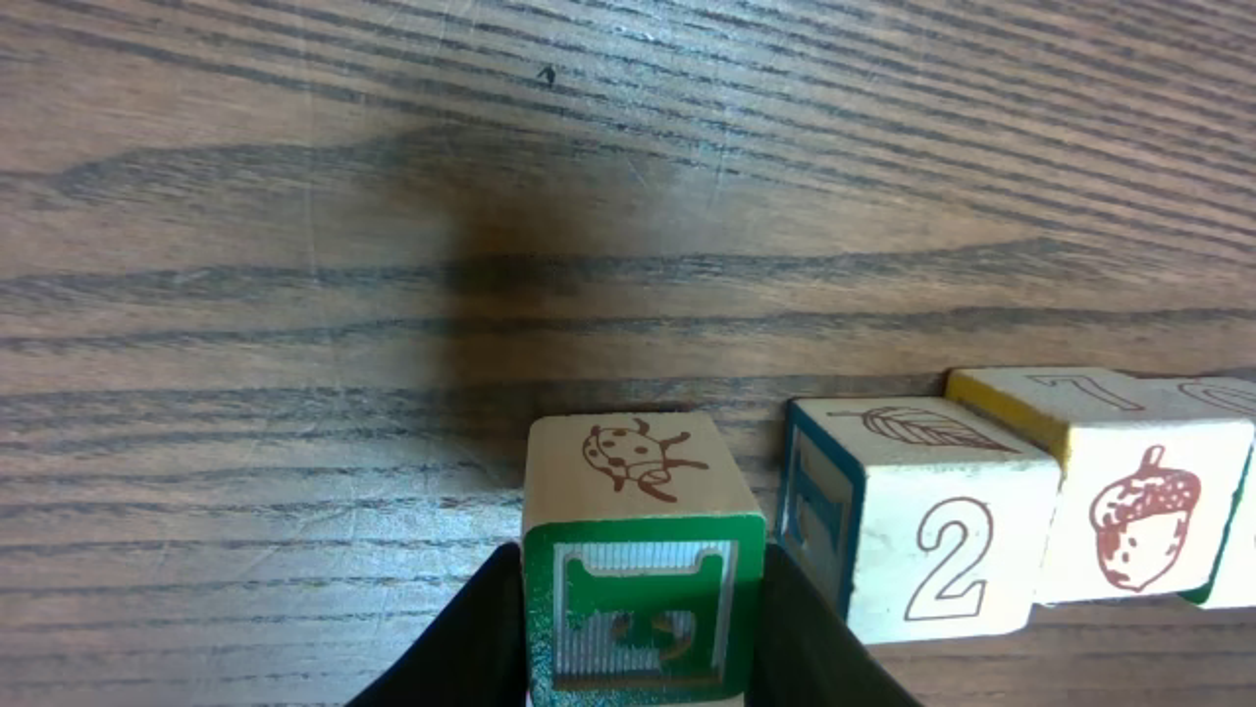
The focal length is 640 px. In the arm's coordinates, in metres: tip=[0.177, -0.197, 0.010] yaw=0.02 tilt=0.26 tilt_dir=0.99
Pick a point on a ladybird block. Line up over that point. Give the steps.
Ladybird block: pixel (642, 517)
Where the gripper would land: (622, 580)
Offset right in the image ≈ 0.000 m
Offset up in the image ≈ 0.018 m
Image right, in the arm's axes = (cos(yaw), sin(yaw)) = (cos(0.02), sin(0.02)) = (1.000, 0.020)
Image up, in the arm's axes = (-sin(yaw), cos(yaw)) = (-0.020, 1.000)
Move = offset right × image right + offset up × image up = 0.000 × (1.000, 0.020) + 0.018 × (-0.020, 1.000) = (0.000, 0.018) m
New position = tip + move = (0.177, -0.197) + (0.000, 0.018) = (0.177, -0.179) m
Length of the move = √(0.000² + 0.018²) = 0.018 m
Lined up before moving (within 0.02 m)? 0.018 < 0.02, so yes
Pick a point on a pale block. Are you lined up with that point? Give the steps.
Pale block: pixel (917, 489)
Where the gripper would land: (622, 580)
Offset right in the image ≈ 0.039 m
Offset up in the image ≈ 0.016 m
Image right, in the arm's axes = (cos(yaw), sin(yaw)) = (cos(0.02), sin(0.02)) = (1.000, 0.020)
Image up, in the arm's axes = (-sin(yaw), cos(yaw)) = (-0.020, 1.000)
Move = offset right × image right + offset up × image up = 0.039 × (1.000, 0.020) + 0.016 × (-0.020, 1.000) = (0.039, 0.017) m
New position = tip + move = (0.177, -0.197) + (0.039, 0.017) = (0.216, -0.180) m
Length of the move = √(0.039² + 0.017²) = 0.043 m
Lined up (within 0.02 m)? 0.043 ≥ 0.02, so no
